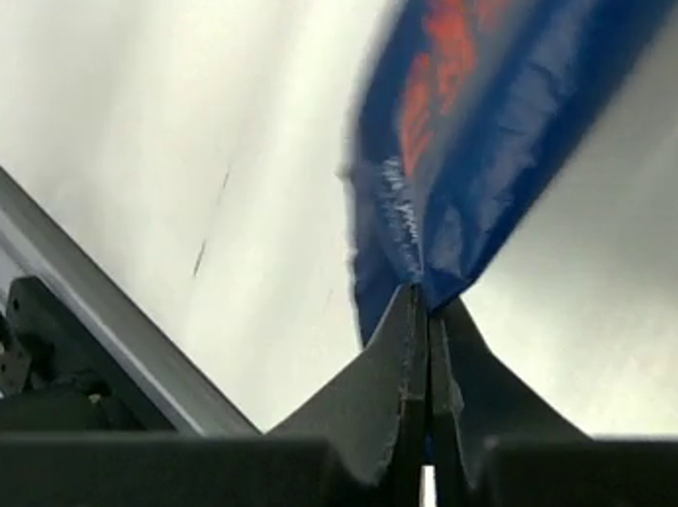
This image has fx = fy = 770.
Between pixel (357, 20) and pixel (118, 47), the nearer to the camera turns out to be pixel (357, 20).
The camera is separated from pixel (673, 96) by 0.18 meters.
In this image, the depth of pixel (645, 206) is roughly 0.19 meters.
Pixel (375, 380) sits 0.10 meters from the camera.
